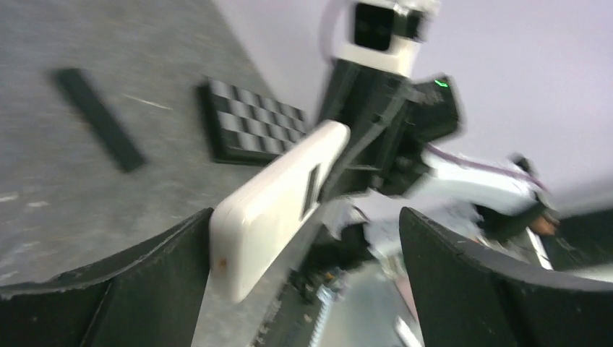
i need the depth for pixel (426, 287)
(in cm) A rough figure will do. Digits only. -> 11
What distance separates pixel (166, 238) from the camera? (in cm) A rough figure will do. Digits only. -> 10
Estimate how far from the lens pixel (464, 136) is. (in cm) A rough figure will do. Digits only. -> 77
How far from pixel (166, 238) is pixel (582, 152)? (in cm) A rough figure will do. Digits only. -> 91
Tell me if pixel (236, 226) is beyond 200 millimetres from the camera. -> No
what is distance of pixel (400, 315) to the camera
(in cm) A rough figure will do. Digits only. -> 95
